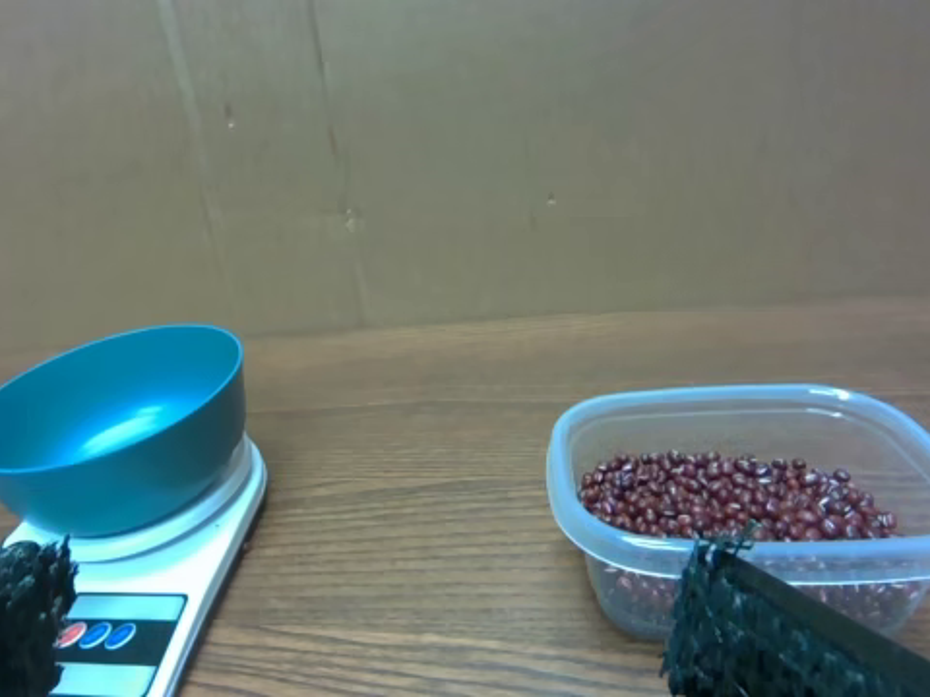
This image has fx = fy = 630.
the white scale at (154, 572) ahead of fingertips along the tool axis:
0.186 metres
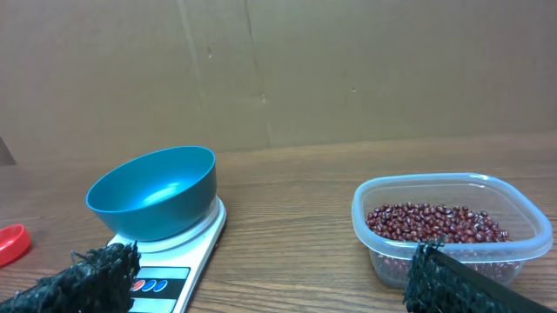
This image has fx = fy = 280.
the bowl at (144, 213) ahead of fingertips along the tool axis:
0.180 metres
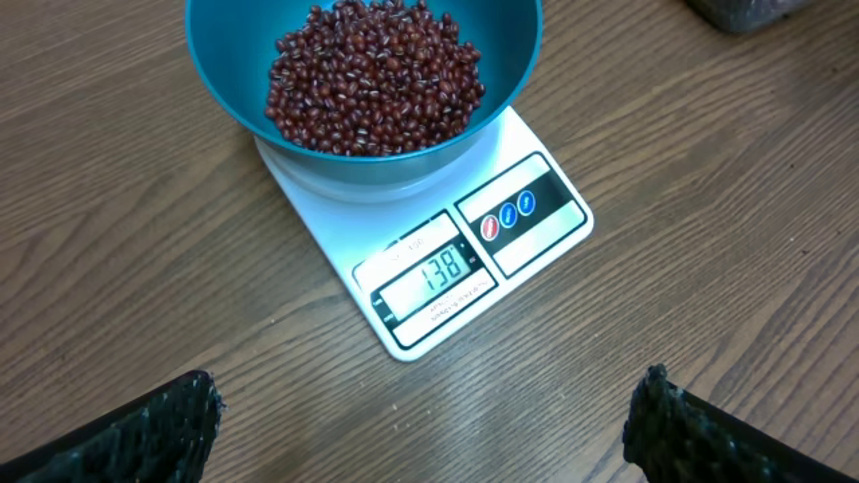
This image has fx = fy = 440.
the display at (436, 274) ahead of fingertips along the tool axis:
0.149 metres
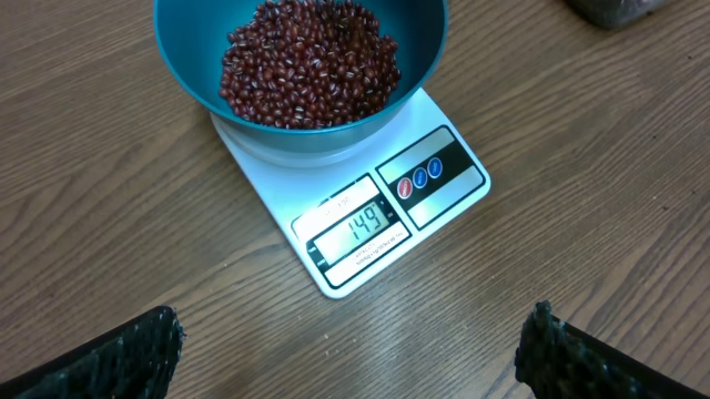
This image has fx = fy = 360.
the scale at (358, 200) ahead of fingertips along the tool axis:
0.161 metres
